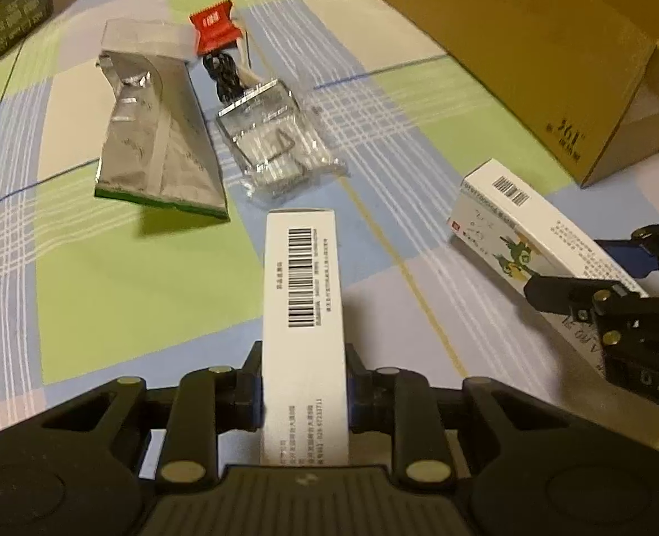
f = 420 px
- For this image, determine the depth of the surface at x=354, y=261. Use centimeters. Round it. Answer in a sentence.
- From where the picture was taken, the surface at x=354, y=261 is about 24 cm away.
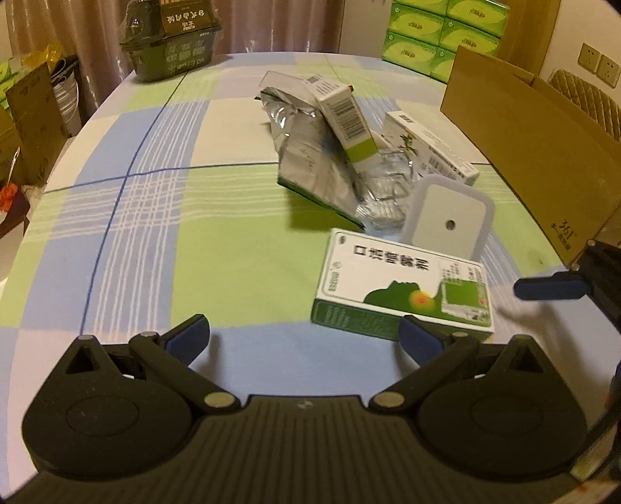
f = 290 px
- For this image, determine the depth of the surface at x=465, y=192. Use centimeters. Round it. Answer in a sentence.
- From where the picture was taken, the surface at x=465, y=192 is about 18 cm away.
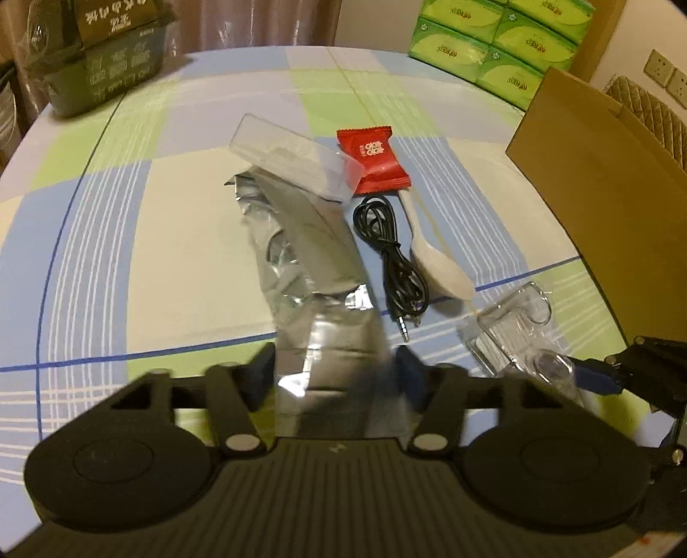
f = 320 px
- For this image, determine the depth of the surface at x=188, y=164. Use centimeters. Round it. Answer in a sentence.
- From where the picture was taken, the surface at x=188, y=164 is about 23 cm away.
